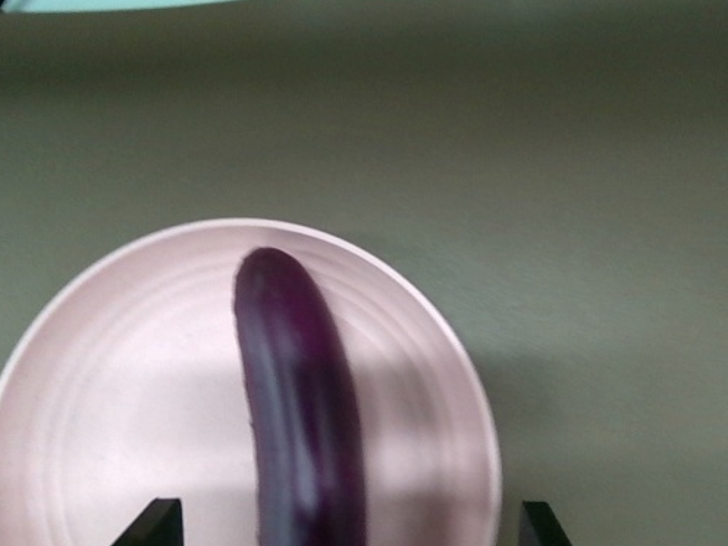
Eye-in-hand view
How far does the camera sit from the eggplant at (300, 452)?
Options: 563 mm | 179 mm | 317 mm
179 mm
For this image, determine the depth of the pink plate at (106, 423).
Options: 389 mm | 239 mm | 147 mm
239 mm
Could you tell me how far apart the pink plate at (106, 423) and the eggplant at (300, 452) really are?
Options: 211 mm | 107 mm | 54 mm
107 mm
